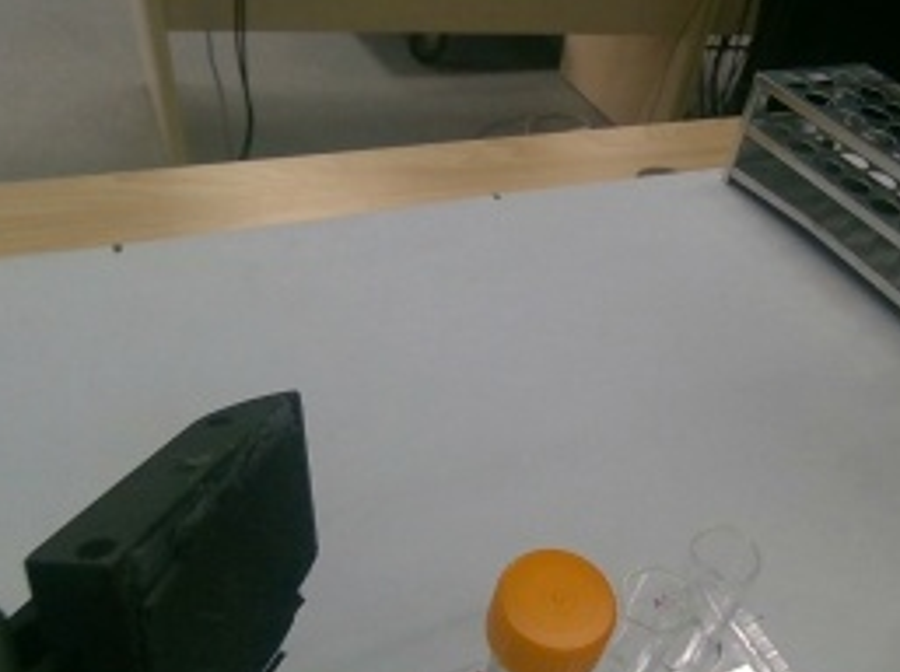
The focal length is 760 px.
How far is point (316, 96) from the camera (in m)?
1.953
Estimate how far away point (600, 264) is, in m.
0.416
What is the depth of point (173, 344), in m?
0.318
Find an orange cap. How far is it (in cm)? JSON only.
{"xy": [551, 610], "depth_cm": 12.5}
